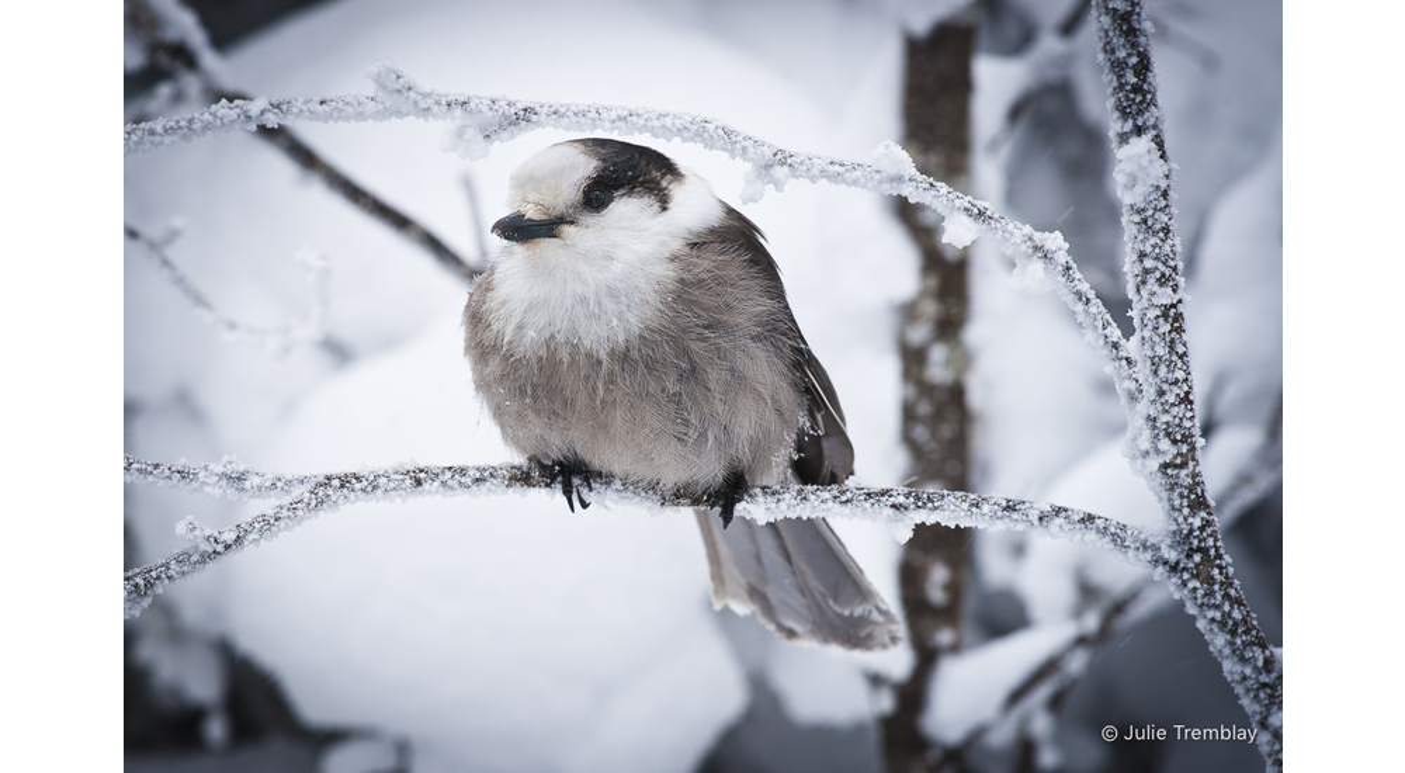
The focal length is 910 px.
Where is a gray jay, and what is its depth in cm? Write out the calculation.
Pixel: (670, 371)
Endpoints: (523, 165), (864, 645)
Span in pixels = √((864 − 523)² + (645 − 165)²) = 589 px
Real span ≈ 24.0 cm
Depth = focal length × real span / span in pixels = 910 × 24.0 / 589 = 37.1 cm
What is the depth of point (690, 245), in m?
0.376
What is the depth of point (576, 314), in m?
0.357
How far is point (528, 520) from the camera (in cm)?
47.7
